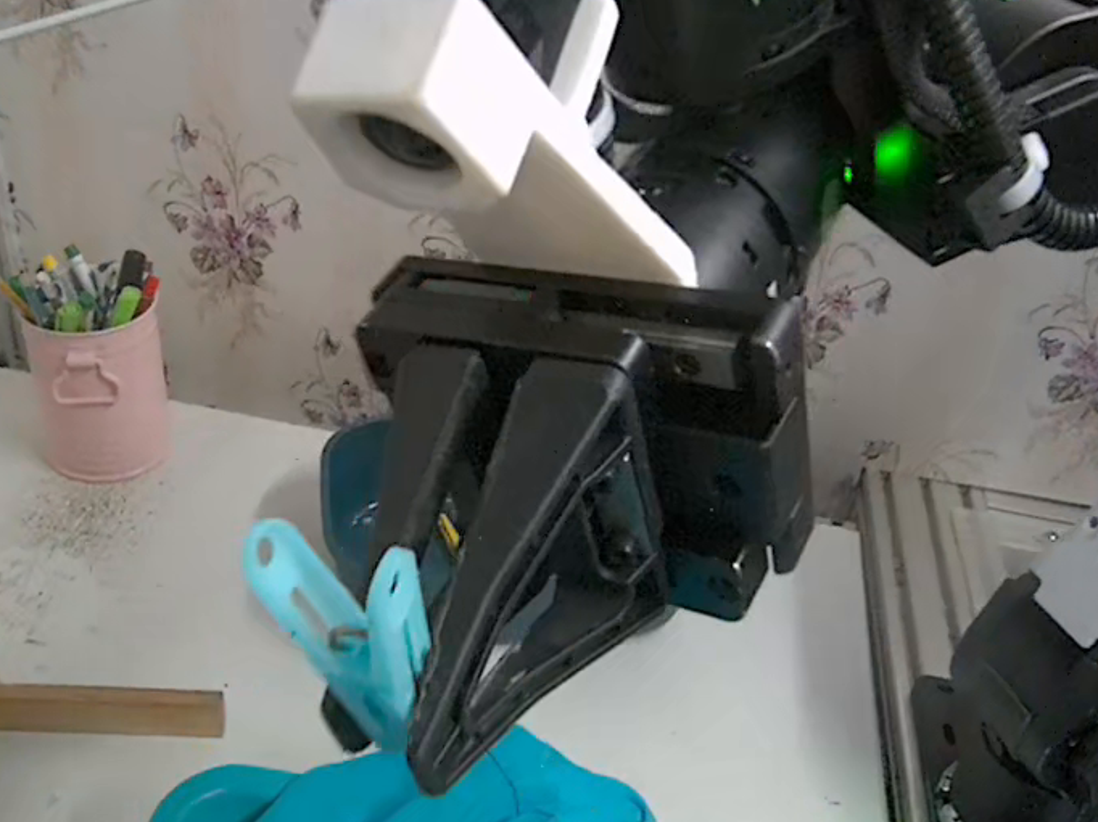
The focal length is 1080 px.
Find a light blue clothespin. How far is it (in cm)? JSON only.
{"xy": [361, 639], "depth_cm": 20.8}
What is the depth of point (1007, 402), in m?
0.802
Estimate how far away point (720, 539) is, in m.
0.239
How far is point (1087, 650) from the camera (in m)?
0.489
